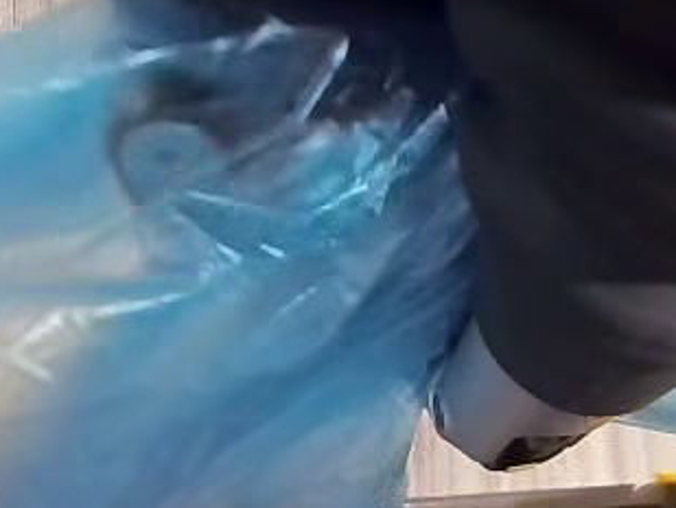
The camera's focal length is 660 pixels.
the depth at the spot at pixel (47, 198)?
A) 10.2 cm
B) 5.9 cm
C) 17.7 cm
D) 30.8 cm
A) 10.2 cm
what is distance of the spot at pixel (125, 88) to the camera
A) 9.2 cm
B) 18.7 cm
A) 9.2 cm
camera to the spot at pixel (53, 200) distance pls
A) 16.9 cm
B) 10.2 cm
B) 10.2 cm
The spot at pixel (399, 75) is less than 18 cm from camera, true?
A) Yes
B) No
A) Yes
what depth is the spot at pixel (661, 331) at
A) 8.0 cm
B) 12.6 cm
A) 8.0 cm
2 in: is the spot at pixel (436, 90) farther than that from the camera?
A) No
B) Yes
B) Yes
